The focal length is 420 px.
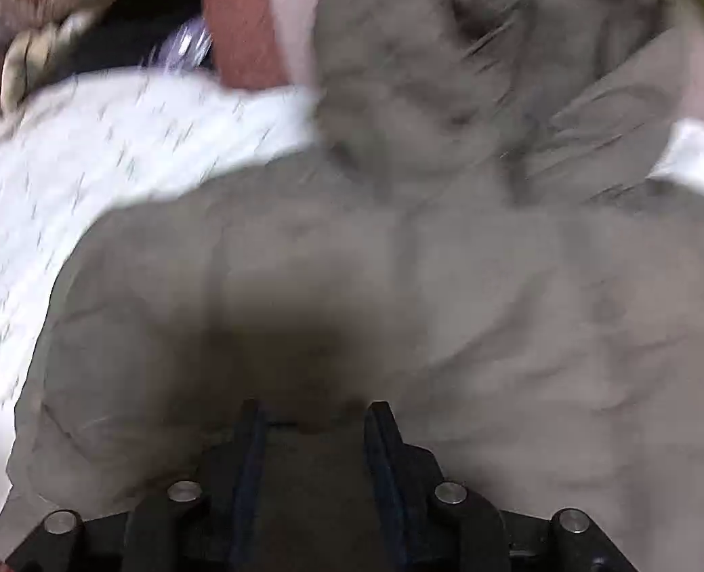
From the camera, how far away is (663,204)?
0.672 feet

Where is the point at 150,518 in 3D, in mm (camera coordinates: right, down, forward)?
(-36, 42, 61)

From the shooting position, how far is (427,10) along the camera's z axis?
18.8 cm

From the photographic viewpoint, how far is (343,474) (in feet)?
0.394

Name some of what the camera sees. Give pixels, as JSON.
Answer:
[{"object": "jacket", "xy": [555, 345]}, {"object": "hood", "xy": [454, 5]}]

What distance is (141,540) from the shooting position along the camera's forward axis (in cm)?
5.5

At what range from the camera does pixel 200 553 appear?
5.9cm

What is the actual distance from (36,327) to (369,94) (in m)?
0.271

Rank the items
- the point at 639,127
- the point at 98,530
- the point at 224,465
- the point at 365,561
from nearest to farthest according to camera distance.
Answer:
the point at 98,530, the point at 224,465, the point at 365,561, the point at 639,127

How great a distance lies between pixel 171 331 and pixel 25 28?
55.7 centimetres

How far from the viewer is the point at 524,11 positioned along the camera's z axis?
251 millimetres

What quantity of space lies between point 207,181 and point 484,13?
238 millimetres

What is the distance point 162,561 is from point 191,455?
72 millimetres

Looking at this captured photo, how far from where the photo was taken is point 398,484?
8.0cm

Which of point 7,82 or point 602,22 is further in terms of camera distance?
point 7,82

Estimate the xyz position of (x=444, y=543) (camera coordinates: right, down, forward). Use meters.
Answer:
(0.018, 0.047, 0.066)

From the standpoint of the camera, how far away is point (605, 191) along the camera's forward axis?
0.206m

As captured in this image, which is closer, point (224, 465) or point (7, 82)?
point (224, 465)
